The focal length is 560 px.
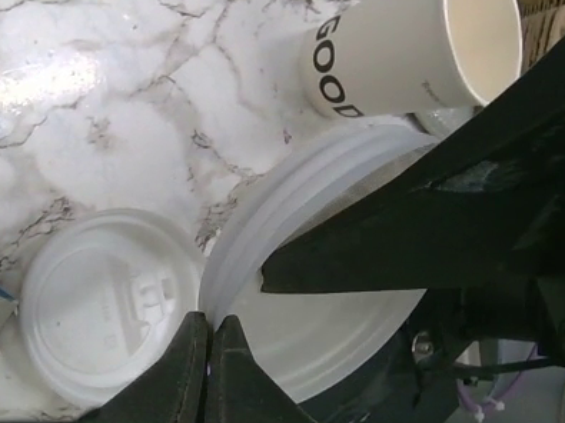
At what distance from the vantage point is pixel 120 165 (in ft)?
0.903

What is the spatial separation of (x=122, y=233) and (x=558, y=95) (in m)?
0.198

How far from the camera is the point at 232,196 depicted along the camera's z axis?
0.326 meters

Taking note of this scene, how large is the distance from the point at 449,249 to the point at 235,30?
9.19 inches

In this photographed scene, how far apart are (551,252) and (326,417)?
0.260m

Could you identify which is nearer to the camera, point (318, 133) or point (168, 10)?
point (168, 10)

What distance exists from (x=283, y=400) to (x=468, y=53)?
31.3 centimetres

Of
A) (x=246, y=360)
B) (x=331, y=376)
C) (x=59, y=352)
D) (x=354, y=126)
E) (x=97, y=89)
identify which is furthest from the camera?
(x=354, y=126)

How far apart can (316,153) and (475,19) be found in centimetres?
25.5

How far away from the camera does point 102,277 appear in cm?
25.8

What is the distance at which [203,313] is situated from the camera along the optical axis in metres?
0.134

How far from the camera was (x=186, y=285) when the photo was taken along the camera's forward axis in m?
0.284

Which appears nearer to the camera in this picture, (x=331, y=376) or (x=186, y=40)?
(x=331, y=376)

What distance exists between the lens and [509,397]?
56.5 centimetres

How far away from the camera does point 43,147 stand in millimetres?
247

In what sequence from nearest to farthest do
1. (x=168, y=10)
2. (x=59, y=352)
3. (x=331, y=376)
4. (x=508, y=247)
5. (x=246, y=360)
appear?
(x=246, y=360)
(x=508, y=247)
(x=331, y=376)
(x=59, y=352)
(x=168, y=10)

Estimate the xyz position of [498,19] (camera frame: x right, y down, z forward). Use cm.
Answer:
(12.5, -11.1, 34.4)

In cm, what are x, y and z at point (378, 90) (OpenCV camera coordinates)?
(5.5, -6.9, 33.6)

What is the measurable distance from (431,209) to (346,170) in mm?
22

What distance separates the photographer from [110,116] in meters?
0.273

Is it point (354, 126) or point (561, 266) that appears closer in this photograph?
point (561, 266)

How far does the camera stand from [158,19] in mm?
297

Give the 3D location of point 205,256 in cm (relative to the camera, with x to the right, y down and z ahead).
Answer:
(-4.3, 2.5, 30.9)
